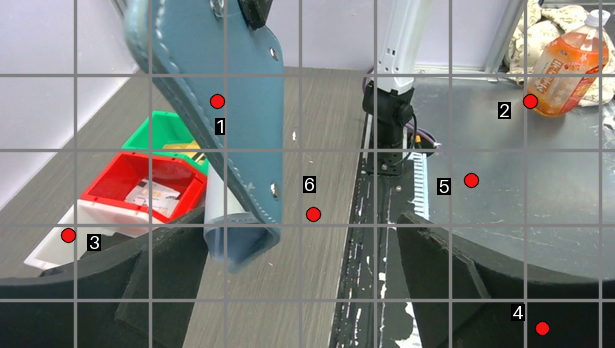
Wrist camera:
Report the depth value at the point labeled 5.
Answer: 594 mm.
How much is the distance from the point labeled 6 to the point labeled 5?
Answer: 307 mm.
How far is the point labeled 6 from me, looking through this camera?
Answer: 575 mm.
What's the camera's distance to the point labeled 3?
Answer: 520 mm.
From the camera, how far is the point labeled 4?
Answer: 58 mm.
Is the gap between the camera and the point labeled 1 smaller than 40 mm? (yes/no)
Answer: No.
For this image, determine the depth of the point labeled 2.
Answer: 704 mm.
